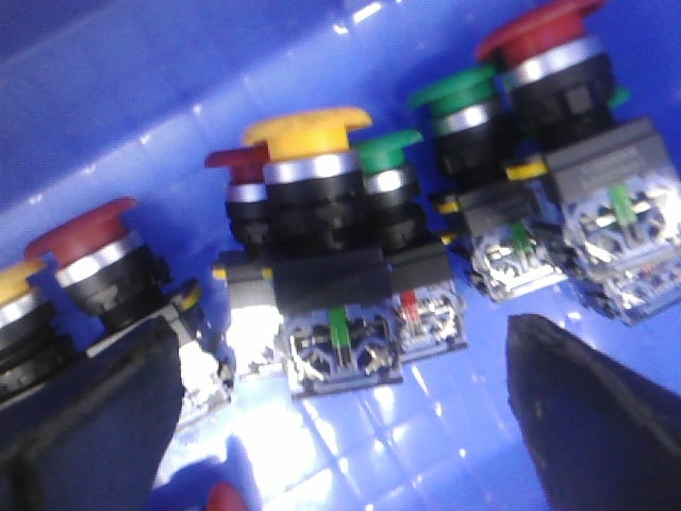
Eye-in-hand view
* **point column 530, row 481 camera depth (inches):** 8.2
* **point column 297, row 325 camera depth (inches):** 5.8
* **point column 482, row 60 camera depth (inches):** 6.5
